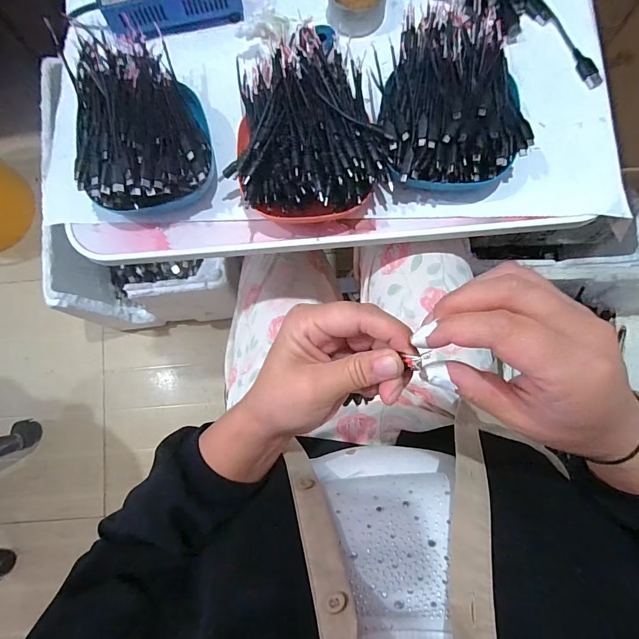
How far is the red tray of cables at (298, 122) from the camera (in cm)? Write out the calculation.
Edge pixels: (308, 25), (308, 217)
True size ≈ 19.3 cm
Size in pixels = 217 - 25 = 192 px
Focal length ≈ 380 px
Distance from the camera = focal length · true size / size in pixels = 380 · 19.3 / 192 = 38.2 cm
